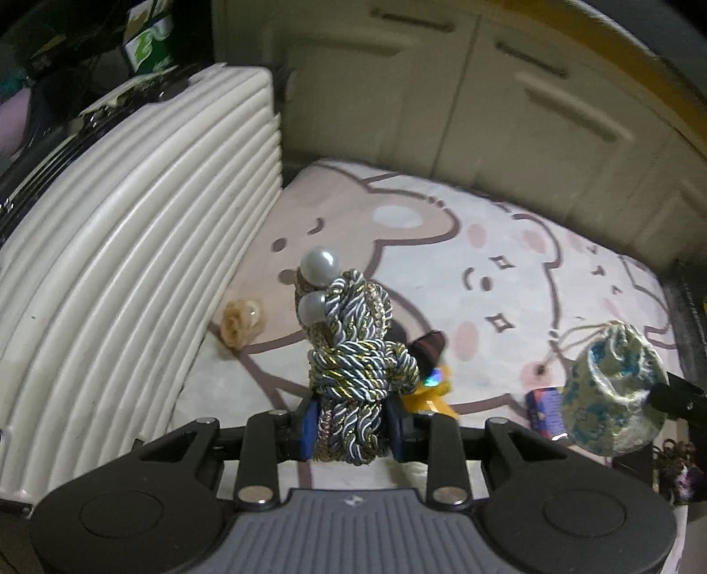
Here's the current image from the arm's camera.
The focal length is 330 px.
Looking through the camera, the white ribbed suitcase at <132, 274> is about 20 cm away.
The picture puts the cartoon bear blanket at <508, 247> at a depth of 43 cm.
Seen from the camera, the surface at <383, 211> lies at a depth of 44 cm.
